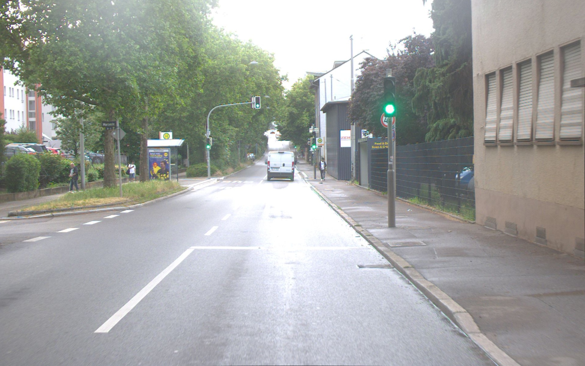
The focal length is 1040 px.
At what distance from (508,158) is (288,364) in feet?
42.4

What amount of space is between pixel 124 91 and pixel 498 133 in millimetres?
19132

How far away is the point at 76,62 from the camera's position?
1403 inches

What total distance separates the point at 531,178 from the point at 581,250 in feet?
10.8

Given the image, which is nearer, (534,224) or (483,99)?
(534,224)

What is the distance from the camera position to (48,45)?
37.3 metres

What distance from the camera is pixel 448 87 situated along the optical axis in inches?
990

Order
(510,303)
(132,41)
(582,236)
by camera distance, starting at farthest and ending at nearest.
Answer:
(132,41)
(582,236)
(510,303)

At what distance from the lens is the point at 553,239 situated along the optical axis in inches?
654

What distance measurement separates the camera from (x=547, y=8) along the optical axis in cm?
1668

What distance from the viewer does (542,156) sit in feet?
56.9

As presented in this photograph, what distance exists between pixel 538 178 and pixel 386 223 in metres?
6.87

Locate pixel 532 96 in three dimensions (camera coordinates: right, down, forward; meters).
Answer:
(4.20, -1.43, 18.13)

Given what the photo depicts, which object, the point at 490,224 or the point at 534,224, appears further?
the point at 490,224

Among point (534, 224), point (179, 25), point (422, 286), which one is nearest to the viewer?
point (422, 286)

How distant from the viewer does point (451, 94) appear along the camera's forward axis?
25.4 meters

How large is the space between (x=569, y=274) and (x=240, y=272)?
14.6 ft

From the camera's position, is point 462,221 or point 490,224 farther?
point 462,221

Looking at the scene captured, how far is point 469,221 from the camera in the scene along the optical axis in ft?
77.0

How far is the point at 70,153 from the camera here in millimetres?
57481

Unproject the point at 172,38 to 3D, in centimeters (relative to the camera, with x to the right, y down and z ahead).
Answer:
(-477, -564, 4216)

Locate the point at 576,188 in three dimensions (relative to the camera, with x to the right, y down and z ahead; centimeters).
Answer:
(417, 13, 1524)

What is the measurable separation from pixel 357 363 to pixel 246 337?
1.49 m
